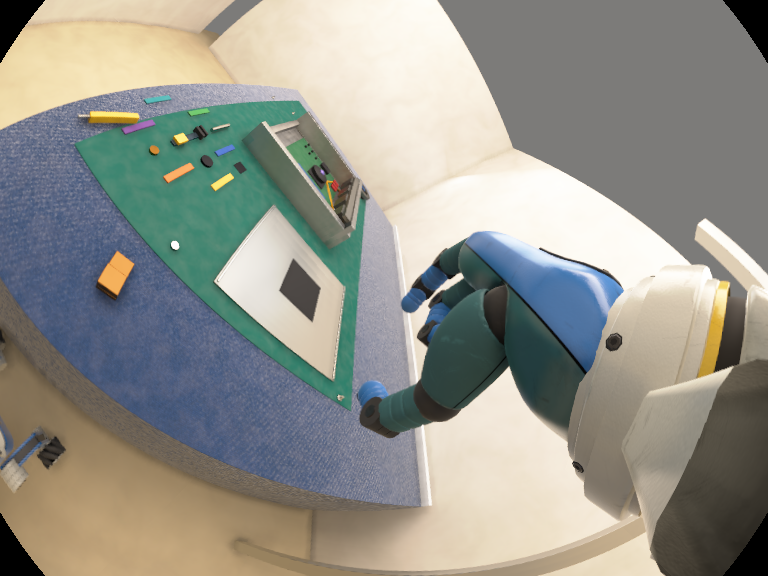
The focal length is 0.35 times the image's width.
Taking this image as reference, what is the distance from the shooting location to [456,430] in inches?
45.33

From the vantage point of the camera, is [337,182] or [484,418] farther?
[337,182]

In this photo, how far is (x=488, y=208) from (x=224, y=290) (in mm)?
2329

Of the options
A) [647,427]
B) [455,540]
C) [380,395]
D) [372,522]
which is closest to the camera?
[647,427]

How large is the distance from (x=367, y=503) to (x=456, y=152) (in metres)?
3.544

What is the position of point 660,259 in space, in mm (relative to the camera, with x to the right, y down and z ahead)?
(1658, -171, 985)

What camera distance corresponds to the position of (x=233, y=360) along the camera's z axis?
526 millimetres

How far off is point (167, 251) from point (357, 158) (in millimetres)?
3064

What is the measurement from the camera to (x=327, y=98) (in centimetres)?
258.3

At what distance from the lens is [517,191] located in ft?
7.354

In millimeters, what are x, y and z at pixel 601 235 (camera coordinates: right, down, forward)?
(1477, -356, 1376)

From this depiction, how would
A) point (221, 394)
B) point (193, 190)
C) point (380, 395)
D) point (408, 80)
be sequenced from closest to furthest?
1. point (380, 395)
2. point (221, 394)
3. point (193, 190)
4. point (408, 80)

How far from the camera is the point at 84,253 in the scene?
26.1 cm

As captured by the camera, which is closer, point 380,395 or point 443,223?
point 380,395

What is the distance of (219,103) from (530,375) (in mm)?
1318

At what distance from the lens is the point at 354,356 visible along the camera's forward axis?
3.358 feet

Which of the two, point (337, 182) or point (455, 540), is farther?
point (337, 182)

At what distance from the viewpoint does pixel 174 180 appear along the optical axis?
51.7 cm

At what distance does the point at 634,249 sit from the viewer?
1.149m

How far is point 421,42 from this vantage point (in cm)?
215.1

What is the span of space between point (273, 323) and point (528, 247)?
0.704 meters

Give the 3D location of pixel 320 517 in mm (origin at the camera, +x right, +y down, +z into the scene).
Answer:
(-359, 1296, 1093)

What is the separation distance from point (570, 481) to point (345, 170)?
2.094 metres
